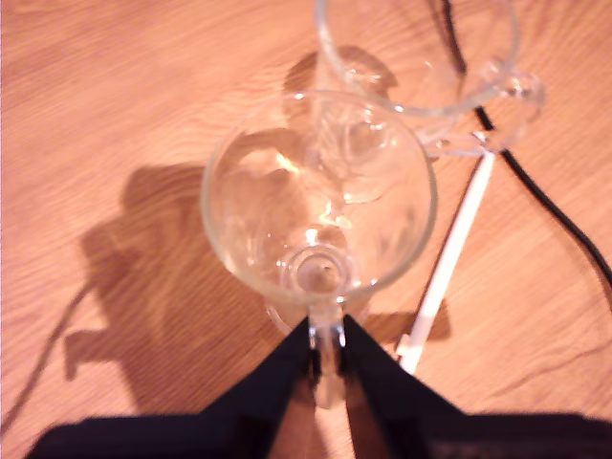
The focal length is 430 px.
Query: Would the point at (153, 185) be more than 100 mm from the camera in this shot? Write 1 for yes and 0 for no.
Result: 1
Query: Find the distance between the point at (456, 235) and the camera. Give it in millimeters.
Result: 232 mm
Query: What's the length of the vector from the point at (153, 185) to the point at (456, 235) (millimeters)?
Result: 163 mm
